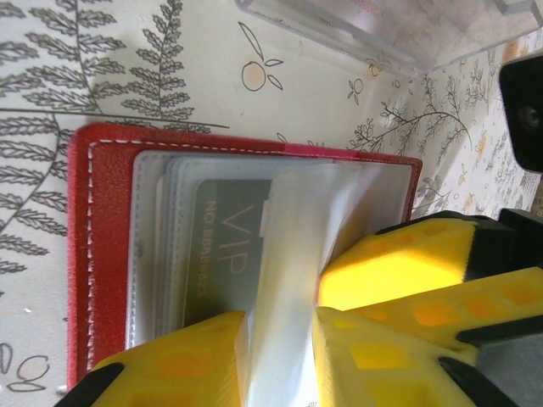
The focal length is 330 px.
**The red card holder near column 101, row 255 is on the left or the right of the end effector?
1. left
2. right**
1. left

